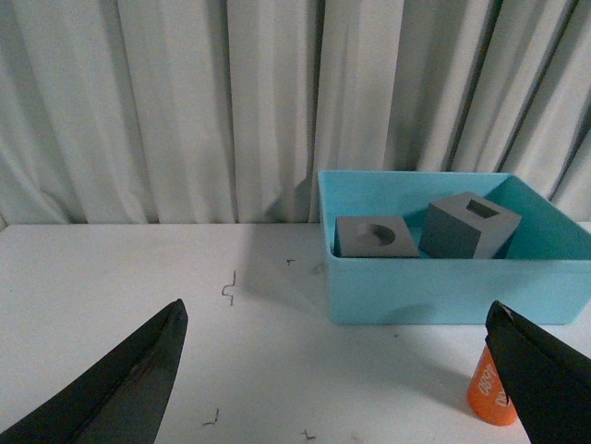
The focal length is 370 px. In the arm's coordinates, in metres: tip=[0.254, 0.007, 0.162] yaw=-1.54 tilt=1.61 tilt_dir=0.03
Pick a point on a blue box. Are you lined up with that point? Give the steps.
Blue box: at (428, 300)
Going straight down, the gripper lands: below the image
Offset right in the image ≈ 0.150 m
Offset up in the image ≈ 0.249 m
Image right, in the arm's axes = (cos(yaw), sin(yaw)) = (cos(-1.54), sin(-1.54)) = (0.031, -1.000)
Image up, in the arm's axes = (-sin(yaw), cos(yaw)) = (1.000, 0.031)
Move = offset right × image right + offset up × image up = 0.150 × (0.031, -1.000) + 0.249 × (1.000, 0.031) = (0.254, -0.142) m
Target = tip + move = (0.254, 0.007) + (0.254, -0.142) = (0.508, -0.135) m
Length of the move = √(0.254² + (-0.142)²) = 0.291 m
Lined up (within 0.02 m)? 0.291 ≥ 0.02, so no
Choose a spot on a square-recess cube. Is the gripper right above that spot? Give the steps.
Square-recess cube: at (466, 226)
Going straight down, the gripper lands: below the image
Offset right in the image ≈ 0.221 m
Offset up in the image ≈ 0.341 m
Image right, in the arm's axes = (cos(yaw), sin(yaw)) = (cos(-1.54), sin(-1.54)) = (0.031, -1.000)
Image up, in the arm's axes = (-sin(yaw), cos(yaw)) = (1.000, 0.031)
Move = offset right × image right + offset up × image up = 0.221 × (0.031, -1.000) + 0.341 × (1.000, 0.031) = (0.348, -0.210) m
Target = tip + move = (0.254, 0.007) + (0.348, -0.210) = (0.602, -0.203) m
Length of the move = √(0.348² + (-0.210)²) = 0.406 m
Lined up (within 0.02 m)? 0.406 ≥ 0.02, so no
